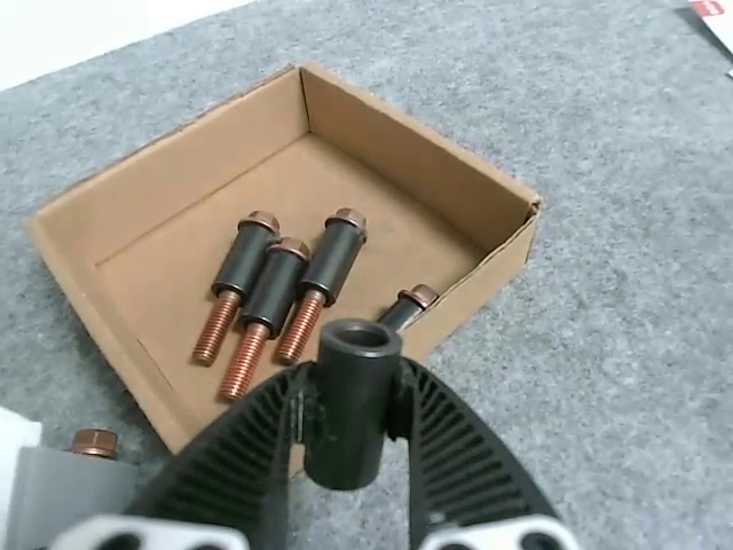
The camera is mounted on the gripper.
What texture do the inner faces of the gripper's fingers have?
Ridged, with parallel ribs
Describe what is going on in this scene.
A black gripper is holding a dark hollow cylinder above a grey surface. Behind it is a shallow open cardboard box containing copper-coloured bolts fitted with black sleeves. Another copper-coloured bolt head is visible at the lower left, beside a grey object.
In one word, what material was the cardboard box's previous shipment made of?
Unknown
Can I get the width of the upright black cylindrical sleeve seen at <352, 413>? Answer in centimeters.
The width of the upright black cylindrical sleeve seen at <352, 413> is 2.1 centimetres.
